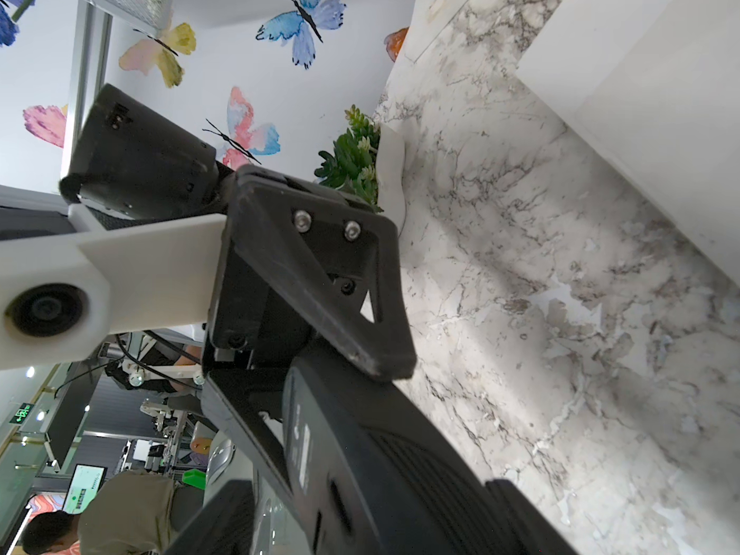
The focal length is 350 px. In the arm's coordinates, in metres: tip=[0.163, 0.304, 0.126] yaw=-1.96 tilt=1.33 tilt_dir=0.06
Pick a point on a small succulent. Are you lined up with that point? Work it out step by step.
Small succulent: at (345, 172)
Going straight down, the gripper lands at: (620, 525)
Gap right in the picture ~ -0.124 m
Gap up in the picture ~ 0.309 m
Picture right, in the arm's axes = (cos(yaw), sin(yaw)) = (cos(-1.96), sin(-1.96)) = (-0.379, -0.925)
Picture up, in the arm's axes = (-sin(yaw), cos(yaw)) = (0.925, -0.379)
Move = gap right * picture right + gap up * picture up = -0.124 * (-0.379, -0.925) + 0.309 * (0.925, -0.379) = (0.333, -0.002) m
New position = tip + move = (0.163, 0.304) + (0.333, -0.002) = (0.496, 0.302) m
Length of the move = sqrt(0.333**2 + (-0.002)**2) = 0.333 m
Lined up (within 0.02 m)? 0.333 >= 0.02, so no
